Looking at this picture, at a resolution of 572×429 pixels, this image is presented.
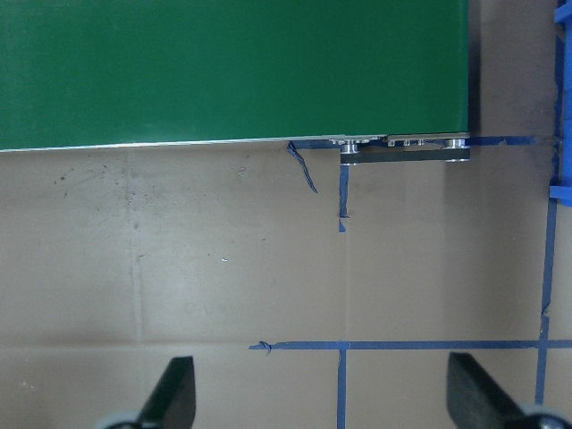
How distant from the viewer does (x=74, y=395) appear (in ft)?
1.705

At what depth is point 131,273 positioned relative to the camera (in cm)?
49.9

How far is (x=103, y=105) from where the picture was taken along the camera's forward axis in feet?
1.335

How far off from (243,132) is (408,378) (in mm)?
351

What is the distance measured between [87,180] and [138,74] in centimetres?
15.7

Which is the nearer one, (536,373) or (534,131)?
(534,131)

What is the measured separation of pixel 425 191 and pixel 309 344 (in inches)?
8.95

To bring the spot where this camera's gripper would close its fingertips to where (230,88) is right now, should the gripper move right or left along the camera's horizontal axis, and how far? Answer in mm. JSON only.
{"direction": "left", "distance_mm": 67}

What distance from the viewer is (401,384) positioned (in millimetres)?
504

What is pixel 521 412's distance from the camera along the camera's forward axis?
11.2cm

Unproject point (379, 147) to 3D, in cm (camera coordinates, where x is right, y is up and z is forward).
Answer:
(9.3, 6.9, 42.2)

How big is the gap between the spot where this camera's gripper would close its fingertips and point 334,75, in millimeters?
306

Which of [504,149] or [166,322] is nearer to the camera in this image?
[504,149]

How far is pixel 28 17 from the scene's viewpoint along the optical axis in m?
0.401

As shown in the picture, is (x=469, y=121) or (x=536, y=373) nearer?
(x=469, y=121)

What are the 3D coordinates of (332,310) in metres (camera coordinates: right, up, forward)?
(0.054, -0.115, 0.497)

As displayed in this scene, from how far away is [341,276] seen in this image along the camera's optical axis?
492mm

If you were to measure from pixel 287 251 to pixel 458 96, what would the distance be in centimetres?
24.5

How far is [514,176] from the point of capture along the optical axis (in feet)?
1.548

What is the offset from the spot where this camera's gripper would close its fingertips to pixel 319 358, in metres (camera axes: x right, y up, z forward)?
(0.027, -0.117, 0.344)

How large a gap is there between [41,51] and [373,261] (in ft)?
1.350

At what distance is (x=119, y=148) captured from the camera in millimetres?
482

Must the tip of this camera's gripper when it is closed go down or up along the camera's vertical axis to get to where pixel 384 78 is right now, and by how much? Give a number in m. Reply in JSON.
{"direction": "up", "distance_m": 0.188}

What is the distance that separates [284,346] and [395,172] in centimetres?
24.5

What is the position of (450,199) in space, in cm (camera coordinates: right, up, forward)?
(18.6, 1.7, 47.7)
